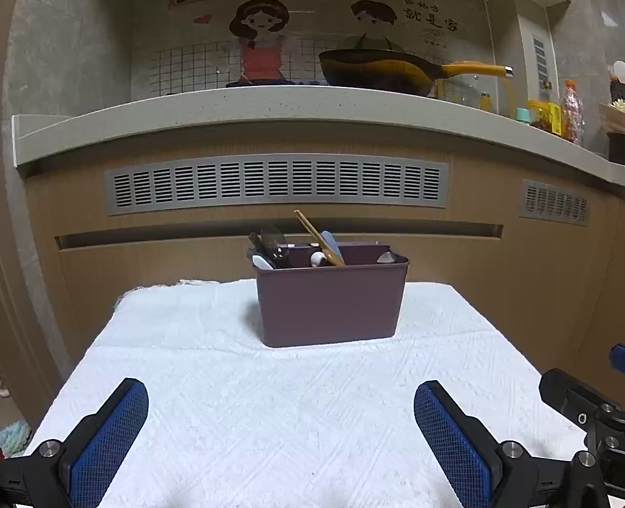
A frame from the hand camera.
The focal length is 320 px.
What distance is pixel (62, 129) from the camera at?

37.8 cm

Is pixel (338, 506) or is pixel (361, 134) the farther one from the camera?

Pixel (361, 134)

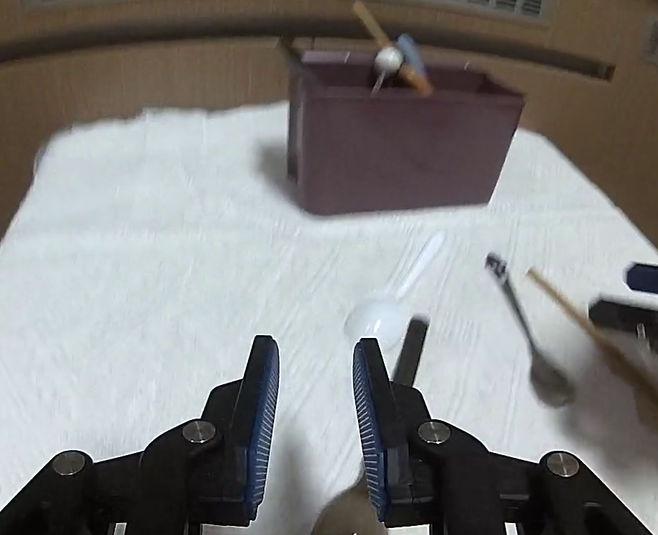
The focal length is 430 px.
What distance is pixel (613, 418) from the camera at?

21.8 cm

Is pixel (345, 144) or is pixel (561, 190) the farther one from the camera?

Pixel (561, 190)

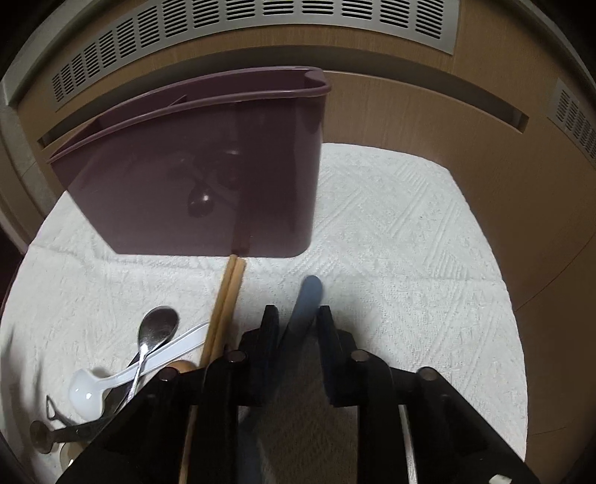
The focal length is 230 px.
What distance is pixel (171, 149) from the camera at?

8.5 cm

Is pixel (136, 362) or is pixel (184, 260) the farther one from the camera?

Pixel (184, 260)

